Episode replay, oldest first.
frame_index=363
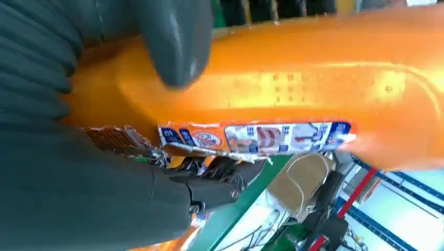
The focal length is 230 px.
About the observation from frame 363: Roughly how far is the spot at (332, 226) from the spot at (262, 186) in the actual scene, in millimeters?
1029
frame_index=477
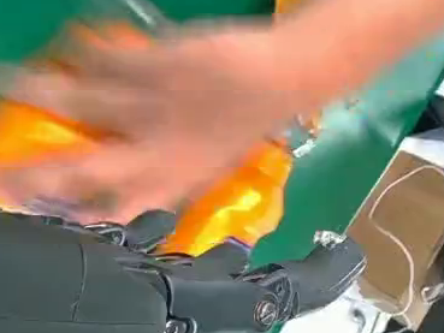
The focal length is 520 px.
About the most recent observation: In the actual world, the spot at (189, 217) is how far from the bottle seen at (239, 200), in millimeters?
44
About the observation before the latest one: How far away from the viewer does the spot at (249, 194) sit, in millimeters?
709
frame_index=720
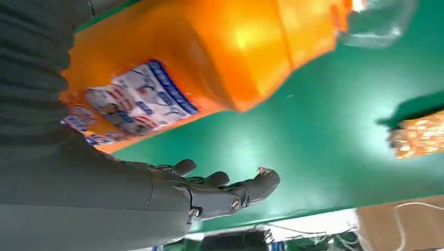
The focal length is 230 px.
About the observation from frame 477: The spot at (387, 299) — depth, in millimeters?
753
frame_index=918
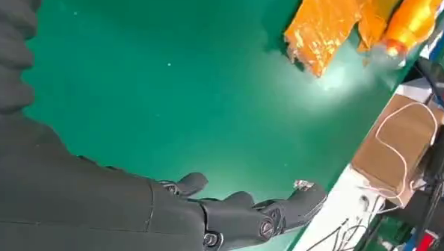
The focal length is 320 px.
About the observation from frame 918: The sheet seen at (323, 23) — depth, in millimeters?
427
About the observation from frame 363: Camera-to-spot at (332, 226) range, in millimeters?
1459
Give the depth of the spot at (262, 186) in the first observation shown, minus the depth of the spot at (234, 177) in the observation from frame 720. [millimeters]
373
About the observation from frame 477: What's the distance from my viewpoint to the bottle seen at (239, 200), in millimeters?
438
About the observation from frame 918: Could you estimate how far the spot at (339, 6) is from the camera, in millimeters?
436
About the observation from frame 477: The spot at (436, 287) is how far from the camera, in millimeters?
807
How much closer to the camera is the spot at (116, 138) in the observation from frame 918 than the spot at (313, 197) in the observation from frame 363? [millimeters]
431
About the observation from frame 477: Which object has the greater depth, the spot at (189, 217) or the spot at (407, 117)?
spot at (407, 117)
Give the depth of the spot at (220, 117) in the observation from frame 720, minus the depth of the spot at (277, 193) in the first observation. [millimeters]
-519
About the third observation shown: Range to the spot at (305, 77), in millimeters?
203
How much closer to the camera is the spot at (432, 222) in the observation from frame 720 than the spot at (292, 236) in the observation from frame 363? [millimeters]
1713
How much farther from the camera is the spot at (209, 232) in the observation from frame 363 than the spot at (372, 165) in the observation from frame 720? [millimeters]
262
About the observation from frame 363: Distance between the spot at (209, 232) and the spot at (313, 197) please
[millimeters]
358
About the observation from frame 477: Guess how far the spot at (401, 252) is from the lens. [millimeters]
745
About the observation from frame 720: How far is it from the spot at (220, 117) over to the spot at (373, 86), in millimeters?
154
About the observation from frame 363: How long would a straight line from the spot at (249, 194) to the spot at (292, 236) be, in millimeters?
1912
